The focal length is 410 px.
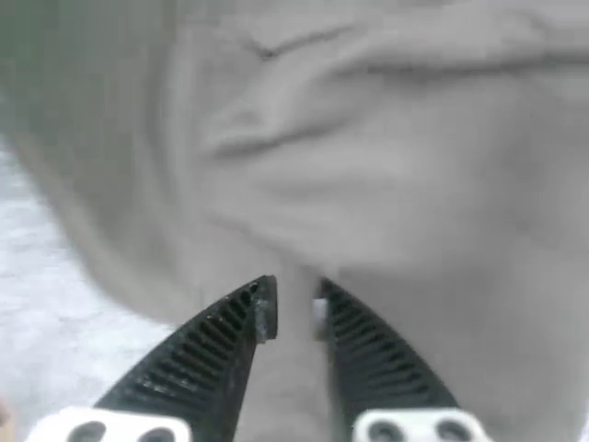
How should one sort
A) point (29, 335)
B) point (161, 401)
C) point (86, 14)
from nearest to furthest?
point (161, 401), point (86, 14), point (29, 335)

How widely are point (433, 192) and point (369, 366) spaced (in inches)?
2.69

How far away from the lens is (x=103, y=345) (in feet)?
0.57

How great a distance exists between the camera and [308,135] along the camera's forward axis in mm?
130

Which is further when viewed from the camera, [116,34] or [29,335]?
[29,335]

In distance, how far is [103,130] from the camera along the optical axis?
5.24 inches

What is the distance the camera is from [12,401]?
0.19 meters

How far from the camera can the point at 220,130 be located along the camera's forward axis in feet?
0.44

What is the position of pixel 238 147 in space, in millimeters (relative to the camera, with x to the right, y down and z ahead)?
(-21, -24, 133)

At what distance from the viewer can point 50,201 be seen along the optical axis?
145mm

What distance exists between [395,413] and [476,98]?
0.10 m

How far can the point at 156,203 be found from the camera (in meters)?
0.15

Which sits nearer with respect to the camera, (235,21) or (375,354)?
(375,354)

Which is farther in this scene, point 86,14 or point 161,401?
point 86,14

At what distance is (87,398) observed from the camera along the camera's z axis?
19.0 centimetres

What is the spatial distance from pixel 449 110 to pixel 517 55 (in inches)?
0.94

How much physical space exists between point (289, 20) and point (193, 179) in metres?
0.06

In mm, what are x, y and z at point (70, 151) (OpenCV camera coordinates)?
(-76, -23, 136)

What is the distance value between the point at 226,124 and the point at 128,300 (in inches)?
3.25

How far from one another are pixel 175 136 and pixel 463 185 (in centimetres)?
9.7

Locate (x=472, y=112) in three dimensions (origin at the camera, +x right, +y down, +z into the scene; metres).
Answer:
(0.054, -0.035, 0.134)

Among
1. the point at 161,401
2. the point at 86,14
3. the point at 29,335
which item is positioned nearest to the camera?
the point at 161,401

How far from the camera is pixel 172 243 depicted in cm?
15.3
